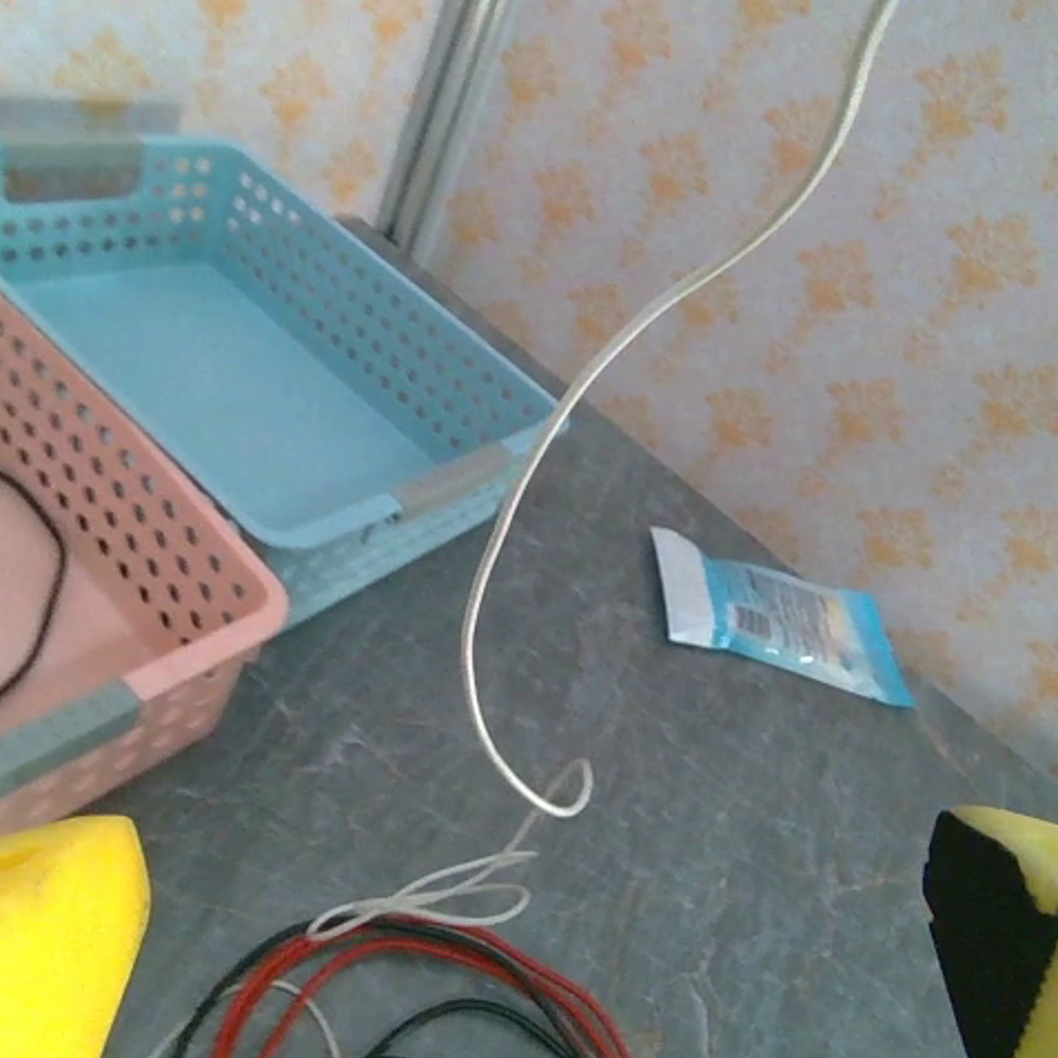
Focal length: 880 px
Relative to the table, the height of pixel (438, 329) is 7.2 cm.
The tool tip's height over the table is 23.2 cm.
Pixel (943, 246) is 20.7 cm above the table.
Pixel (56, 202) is 5.1 cm above the table.
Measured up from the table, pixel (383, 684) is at 0.0 cm.
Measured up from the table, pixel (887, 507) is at 4.8 cm.
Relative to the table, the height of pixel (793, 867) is 0.0 cm.
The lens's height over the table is 31.3 cm.
